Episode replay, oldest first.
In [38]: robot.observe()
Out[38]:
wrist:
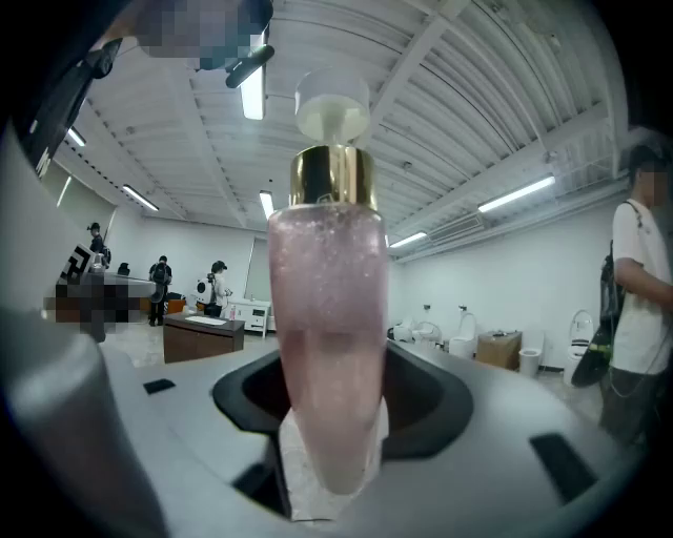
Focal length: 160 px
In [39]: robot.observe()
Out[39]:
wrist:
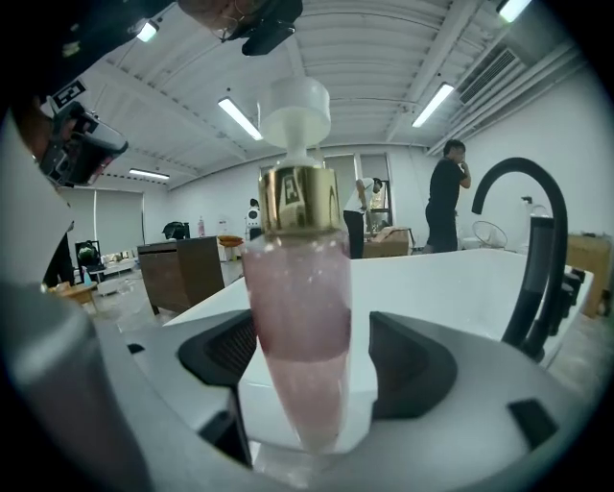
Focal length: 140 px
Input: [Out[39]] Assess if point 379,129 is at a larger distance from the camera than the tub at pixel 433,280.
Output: yes
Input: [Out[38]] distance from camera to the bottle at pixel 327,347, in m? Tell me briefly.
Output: Looks like 0.06 m.
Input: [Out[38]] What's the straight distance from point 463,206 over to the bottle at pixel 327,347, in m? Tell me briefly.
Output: Close to 3.42 m.
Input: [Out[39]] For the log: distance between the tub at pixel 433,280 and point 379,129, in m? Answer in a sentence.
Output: I get 3.64 m.
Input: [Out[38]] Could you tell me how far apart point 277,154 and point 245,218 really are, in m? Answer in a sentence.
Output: They're about 2.52 m apart.
